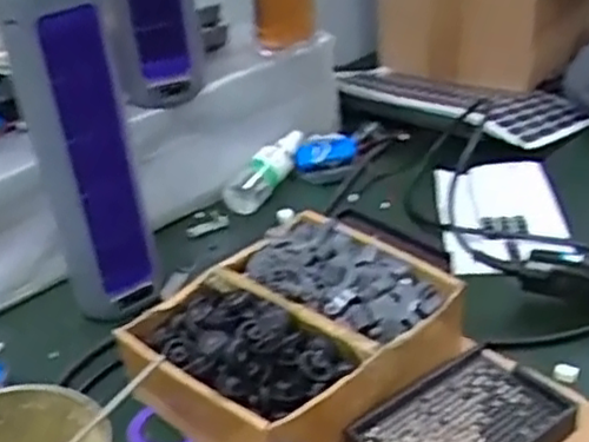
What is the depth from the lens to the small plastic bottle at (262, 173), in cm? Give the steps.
Edges: (301, 131), (230, 210)
Physical size across the view ~ 12.5 cm
Size in the image = sqrt((301 - 230)**2 + (210 - 131)**2) = 106 px
Focal length ~ 780 px
Depth = focal length * physical size / size in the image = 780 * 12.5 / 106 = 92.0 cm
